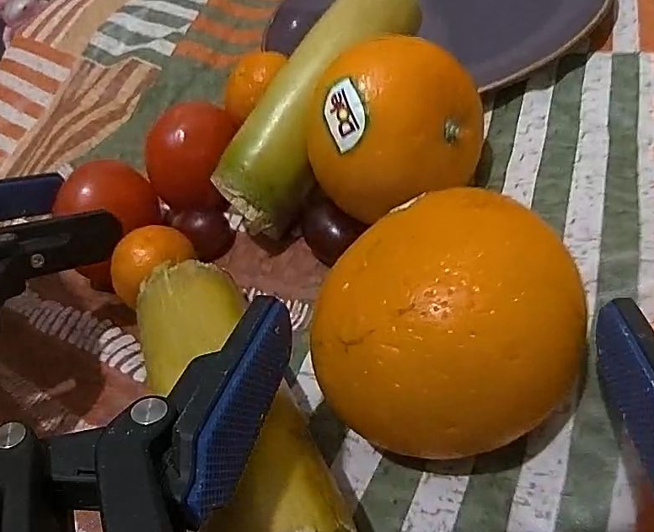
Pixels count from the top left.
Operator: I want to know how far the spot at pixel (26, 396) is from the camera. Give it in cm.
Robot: 17.5 cm.
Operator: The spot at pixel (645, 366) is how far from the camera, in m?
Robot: 0.076 m.
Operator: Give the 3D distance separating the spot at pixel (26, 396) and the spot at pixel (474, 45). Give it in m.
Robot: 0.249 m.
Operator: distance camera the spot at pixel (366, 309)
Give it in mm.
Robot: 100 mm.
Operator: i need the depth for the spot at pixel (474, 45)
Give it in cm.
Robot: 22.3 cm.
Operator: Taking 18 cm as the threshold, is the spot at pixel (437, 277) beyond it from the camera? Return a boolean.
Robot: False
